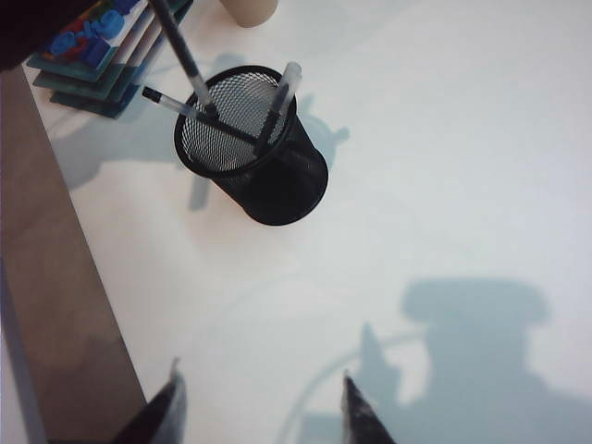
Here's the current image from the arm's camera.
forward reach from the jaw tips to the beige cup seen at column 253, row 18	431 millimetres
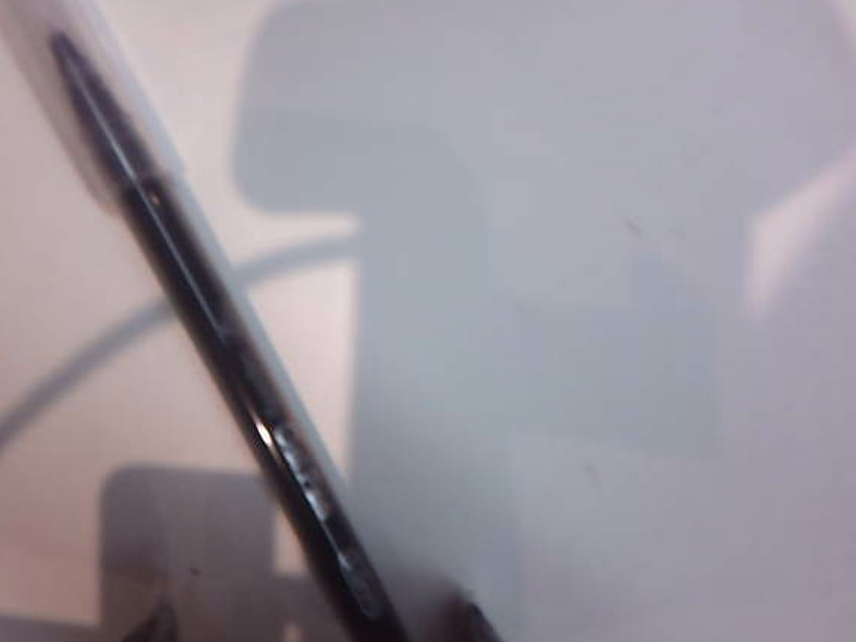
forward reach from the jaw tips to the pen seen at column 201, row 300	28 millimetres
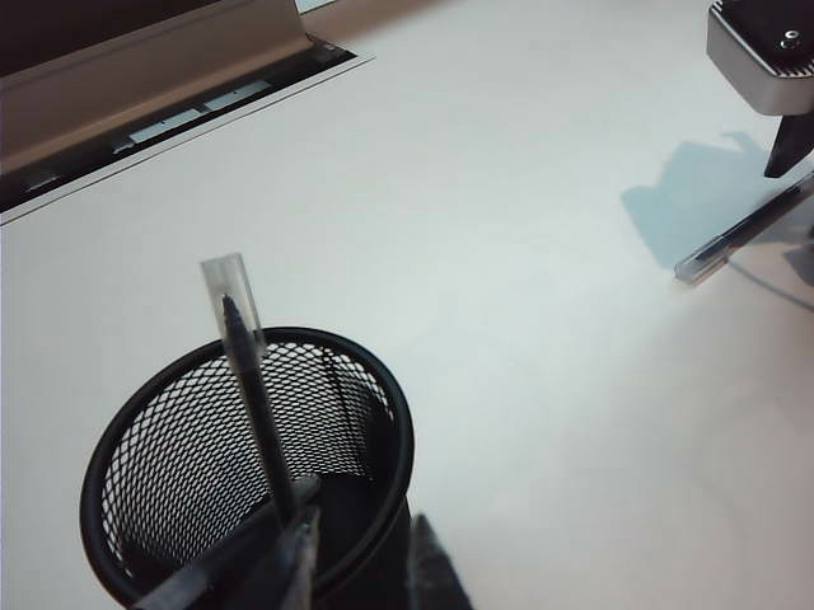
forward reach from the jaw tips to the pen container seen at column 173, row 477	74 millimetres
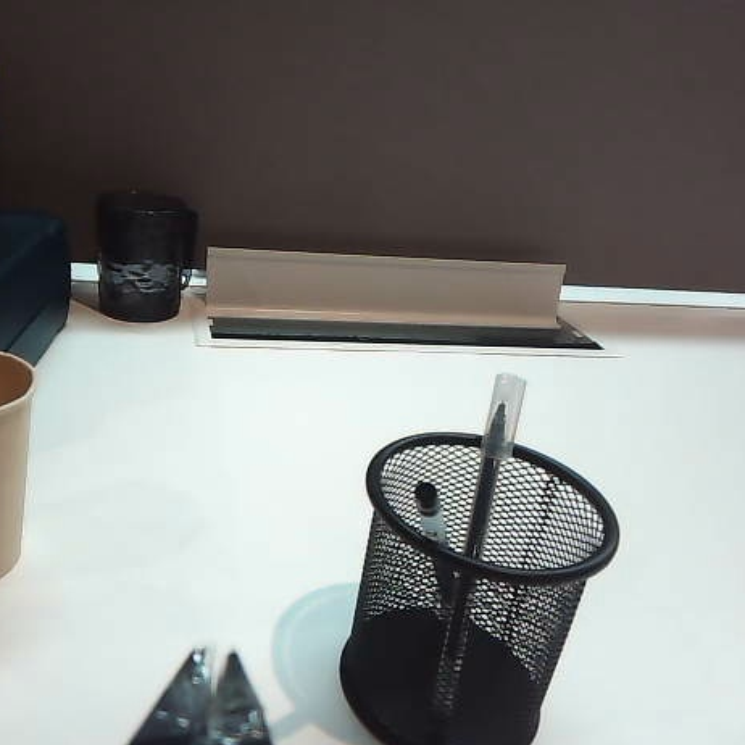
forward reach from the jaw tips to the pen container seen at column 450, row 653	117 millimetres
